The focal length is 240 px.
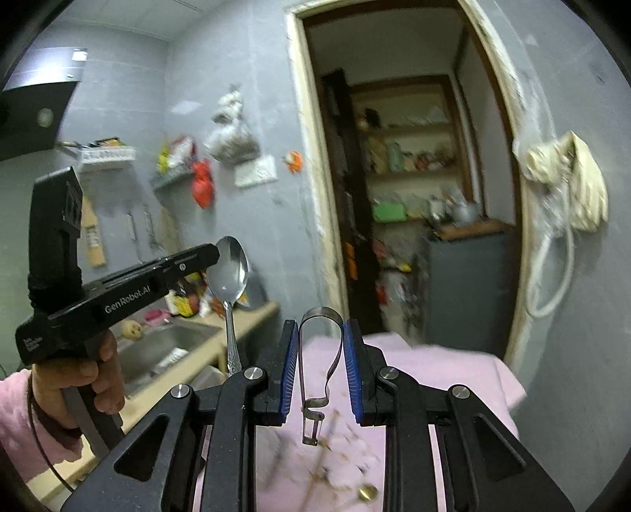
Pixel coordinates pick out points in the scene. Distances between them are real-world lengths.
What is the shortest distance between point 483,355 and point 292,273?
0.675 metres

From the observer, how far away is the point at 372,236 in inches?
64.62

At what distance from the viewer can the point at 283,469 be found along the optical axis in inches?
10.94

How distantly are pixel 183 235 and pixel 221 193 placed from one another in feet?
1.068

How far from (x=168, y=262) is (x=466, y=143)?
2.001 m

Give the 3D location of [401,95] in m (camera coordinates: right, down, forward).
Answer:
(0.709, -1.443, 1.588)

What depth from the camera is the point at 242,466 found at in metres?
0.041

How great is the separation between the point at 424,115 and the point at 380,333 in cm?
181.4

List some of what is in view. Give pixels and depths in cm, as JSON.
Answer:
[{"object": "bent metal peeler", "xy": [318, 355], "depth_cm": 55.1}, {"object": "steel sink", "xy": [158, 351], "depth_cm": 78.8}, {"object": "pink cloth", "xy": [434, 366], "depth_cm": 43.9}, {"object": "spoon", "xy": [229, 276], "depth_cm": 20.6}]

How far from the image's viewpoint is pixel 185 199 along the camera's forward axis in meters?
0.977

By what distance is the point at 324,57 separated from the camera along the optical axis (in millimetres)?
1542

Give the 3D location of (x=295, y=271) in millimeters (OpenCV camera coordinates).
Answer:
(-78, 20, 876)

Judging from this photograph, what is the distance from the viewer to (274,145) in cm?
76.0

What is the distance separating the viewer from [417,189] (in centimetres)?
182.5

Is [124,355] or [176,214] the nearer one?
[124,355]

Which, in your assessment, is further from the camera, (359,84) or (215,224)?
(359,84)

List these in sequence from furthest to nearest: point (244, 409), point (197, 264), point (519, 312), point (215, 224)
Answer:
point (215, 224), point (519, 312), point (197, 264), point (244, 409)

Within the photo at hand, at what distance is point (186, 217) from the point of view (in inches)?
39.48
